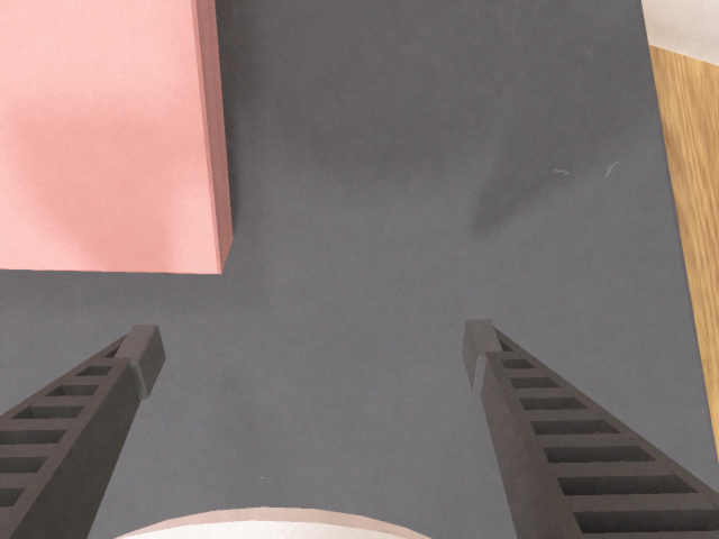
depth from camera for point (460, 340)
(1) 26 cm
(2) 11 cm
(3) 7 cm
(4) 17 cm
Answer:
4
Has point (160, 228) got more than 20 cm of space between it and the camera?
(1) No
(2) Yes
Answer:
1
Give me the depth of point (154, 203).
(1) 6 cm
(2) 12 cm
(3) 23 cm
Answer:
2
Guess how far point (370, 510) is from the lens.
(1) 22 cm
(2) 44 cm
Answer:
1
